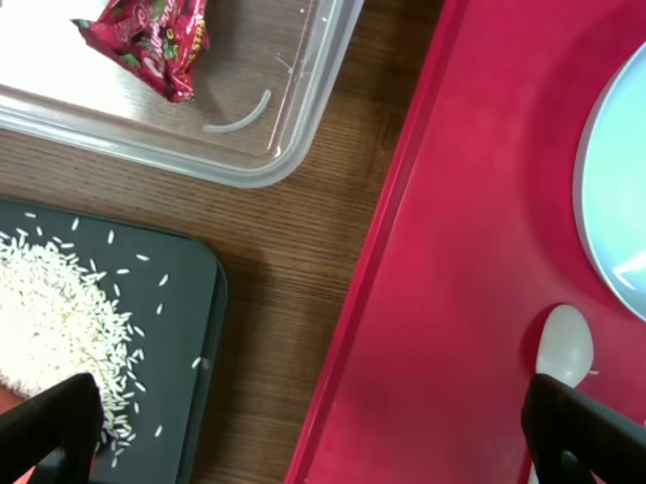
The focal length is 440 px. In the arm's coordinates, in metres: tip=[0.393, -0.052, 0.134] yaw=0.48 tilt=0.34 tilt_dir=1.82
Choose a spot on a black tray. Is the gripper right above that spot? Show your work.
Black tray: at (185, 331)
Where the gripper would land: (292, 271)
Offset right in the image ≈ -0.058 m
Offset up in the image ≈ -0.031 m
Image right, in the arm's axes = (cos(yaw), sin(yaw)) = (cos(0.48), sin(0.48)) = (0.887, 0.462)
Image up, in the arm's axes = (-sin(yaw), cos(yaw)) = (-0.462, 0.887)
Move = offset right × image right + offset up × image up = -0.058 × (0.887, 0.462) + (-0.031) × (-0.462, 0.887) = (-0.037, -0.054) m
New position = tip + move = (0.393, -0.052) + (-0.037, -0.054) = (0.356, -0.106) m
Distance to move = √((-0.037)² + (-0.054)²) = 0.065 m
Lined up (within 0.02 m)? 0.065 ≥ 0.02, so no
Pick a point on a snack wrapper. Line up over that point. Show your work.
Snack wrapper: at (160, 24)
Where the gripper would land: (292, 271)
Offset right in the image ≈ -0.055 m
Offset up in the image ≈ 0.112 m
Image right, in the arm's axes = (cos(yaw), sin(yaw)) = (cos(0.48), sin(0.48)) = (0.887, 0.462)
Image up, in the arm's axes = (-sin(yaw), cos(yaw)) = (-0.462, 0.887)
Move = offset right × image right + offset up × image up = -0.055 × (0.887, 0.462) + 0.112 × (-0.462, 0.887) = (-0.101, 0.074) m
New position = tip + move = (0.393, -0.052) + (-0.101, 0.074) = (0.292, 0.022) m
Distance to move = √((-0.101)² + 0.074²) = 0.125 m
Lined up before the move (within 0.02 m)? 0.125 ≥ 0.02, so no
